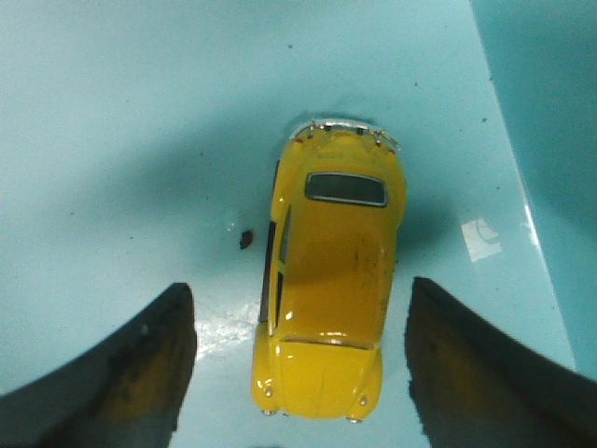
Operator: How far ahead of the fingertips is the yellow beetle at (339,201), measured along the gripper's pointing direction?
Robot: About 3.4 cm.
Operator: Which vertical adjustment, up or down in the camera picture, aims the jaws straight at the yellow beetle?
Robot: Up.
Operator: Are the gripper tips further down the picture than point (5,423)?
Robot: No.
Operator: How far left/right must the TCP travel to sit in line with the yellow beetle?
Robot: 1.3 cm right.
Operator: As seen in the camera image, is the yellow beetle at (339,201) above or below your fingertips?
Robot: Above.
